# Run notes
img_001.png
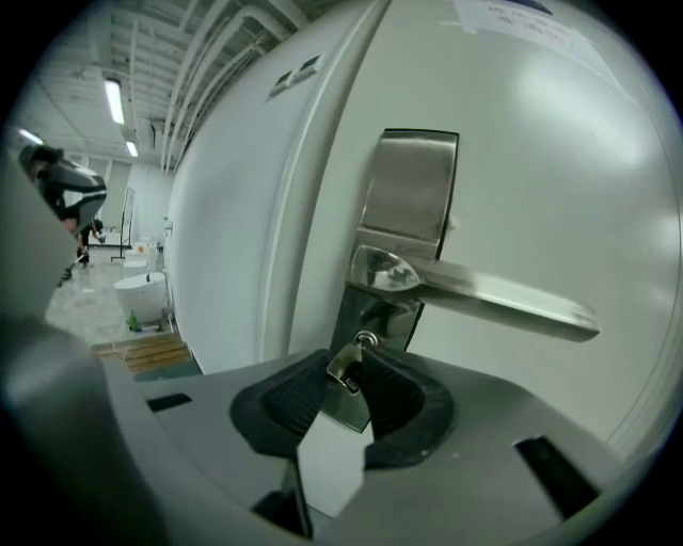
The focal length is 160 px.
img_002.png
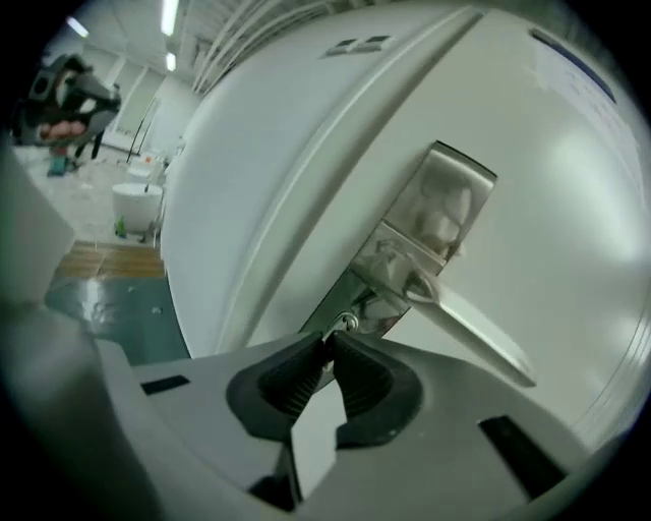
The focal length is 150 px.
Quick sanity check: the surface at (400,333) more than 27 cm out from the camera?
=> no
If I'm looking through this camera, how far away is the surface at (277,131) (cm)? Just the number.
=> 28.0
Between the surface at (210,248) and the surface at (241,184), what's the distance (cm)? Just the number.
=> 21.2
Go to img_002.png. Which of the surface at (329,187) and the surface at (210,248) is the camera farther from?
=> surface at (210,248)
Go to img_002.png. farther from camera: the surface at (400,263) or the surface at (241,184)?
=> surface at (241,184)
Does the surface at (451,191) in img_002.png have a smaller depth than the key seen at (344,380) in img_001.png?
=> no
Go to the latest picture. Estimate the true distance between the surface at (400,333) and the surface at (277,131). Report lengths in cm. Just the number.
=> 42.4
